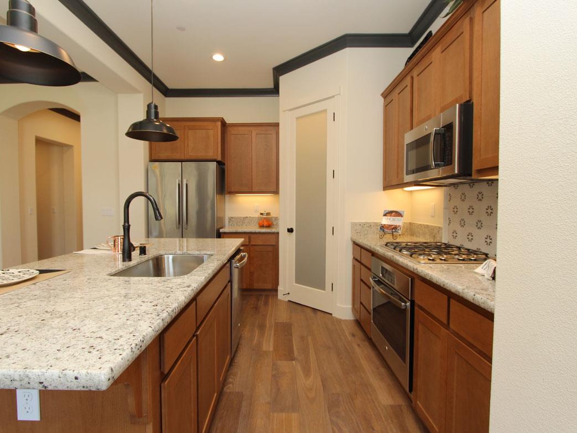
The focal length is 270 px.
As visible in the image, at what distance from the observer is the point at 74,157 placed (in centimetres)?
522

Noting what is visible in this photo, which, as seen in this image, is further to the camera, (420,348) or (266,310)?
(266,310)

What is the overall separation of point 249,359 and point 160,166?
279 cm

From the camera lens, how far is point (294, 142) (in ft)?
11.3

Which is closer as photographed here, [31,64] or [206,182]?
[31,64]

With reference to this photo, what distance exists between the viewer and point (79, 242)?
5.42m

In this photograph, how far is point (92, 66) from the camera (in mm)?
2817

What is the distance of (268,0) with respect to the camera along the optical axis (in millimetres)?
2400

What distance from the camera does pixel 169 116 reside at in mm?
4349

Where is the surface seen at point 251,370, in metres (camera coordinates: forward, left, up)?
(2.06, 0.29, -1.18)

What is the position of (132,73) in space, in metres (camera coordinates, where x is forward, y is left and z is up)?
(3.29, 1.95, 1.77)

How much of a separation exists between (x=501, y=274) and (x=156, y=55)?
3.95 meters

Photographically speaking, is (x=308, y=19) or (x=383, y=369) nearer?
(x=383, y=369)

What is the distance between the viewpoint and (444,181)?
194 cm

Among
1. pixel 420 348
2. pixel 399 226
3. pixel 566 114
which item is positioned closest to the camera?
pixel 566 114

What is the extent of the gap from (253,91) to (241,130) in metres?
0.75

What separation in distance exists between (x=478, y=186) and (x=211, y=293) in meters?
1.92

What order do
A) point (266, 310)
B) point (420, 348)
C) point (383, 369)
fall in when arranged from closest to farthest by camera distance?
point (420, 348)
point (383, 369)
point (266, 310)

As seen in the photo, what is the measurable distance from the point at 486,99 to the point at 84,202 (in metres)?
4.42

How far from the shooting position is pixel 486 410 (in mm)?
1026

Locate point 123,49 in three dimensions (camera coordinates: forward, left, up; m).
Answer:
(3.04, 1.91, 1.92)

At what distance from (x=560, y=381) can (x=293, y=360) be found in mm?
1901

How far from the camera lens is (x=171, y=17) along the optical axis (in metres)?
2.59
